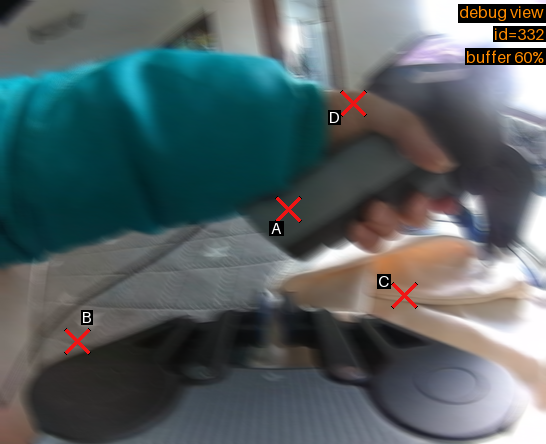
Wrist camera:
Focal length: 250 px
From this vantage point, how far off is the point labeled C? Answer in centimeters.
About 17.7 centimeters
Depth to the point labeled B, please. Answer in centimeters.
About 17.4 centimeters
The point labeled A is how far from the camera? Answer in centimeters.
About 11.7 centimeters
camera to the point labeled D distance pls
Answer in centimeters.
About 11.1 centimeters
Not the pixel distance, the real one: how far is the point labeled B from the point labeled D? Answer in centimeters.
About 28.7 centimeters
